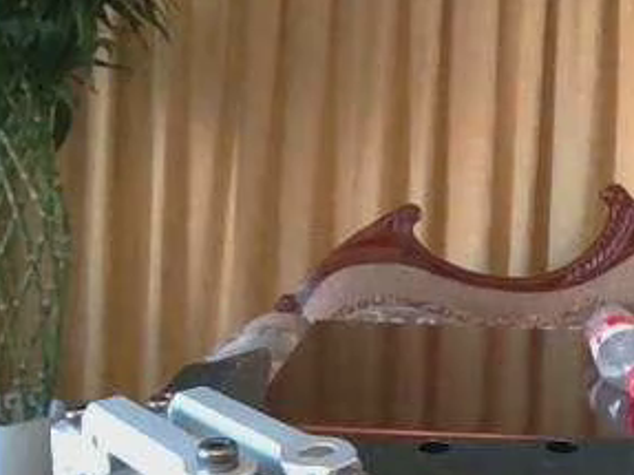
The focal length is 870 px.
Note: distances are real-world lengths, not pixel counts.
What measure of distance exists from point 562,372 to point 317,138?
2.025 meters

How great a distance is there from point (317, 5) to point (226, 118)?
47.9 centimetres

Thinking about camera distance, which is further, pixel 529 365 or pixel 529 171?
pixel 529 171

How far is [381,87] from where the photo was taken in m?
2.861

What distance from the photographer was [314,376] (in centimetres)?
95.0

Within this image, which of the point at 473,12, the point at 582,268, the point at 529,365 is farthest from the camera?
the point at 473,12

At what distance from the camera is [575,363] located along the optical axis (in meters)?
0.999

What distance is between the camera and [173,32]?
114.53 inches

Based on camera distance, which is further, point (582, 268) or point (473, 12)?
point (473, 12)

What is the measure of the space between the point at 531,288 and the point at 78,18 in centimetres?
134.6

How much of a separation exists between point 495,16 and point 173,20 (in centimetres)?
106.4

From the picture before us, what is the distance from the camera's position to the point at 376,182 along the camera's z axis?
289.2cm

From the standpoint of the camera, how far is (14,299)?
2397mm

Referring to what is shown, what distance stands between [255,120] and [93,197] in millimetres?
587

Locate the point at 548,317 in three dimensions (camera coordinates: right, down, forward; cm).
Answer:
(58.2, 19.9, 215.5)

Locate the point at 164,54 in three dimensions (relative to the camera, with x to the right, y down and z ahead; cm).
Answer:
(-49.8, -61.2, 293.7)

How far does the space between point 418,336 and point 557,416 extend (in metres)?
0.333

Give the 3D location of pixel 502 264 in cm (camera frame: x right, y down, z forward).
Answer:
(61.2, 8.6, 283.5)

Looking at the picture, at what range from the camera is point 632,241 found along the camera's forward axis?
230.2 cm

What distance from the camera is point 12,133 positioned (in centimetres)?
229.9

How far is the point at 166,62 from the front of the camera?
2.939 m

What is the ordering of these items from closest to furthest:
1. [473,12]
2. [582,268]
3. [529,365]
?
[529,365]
[582,268]
[473,12]
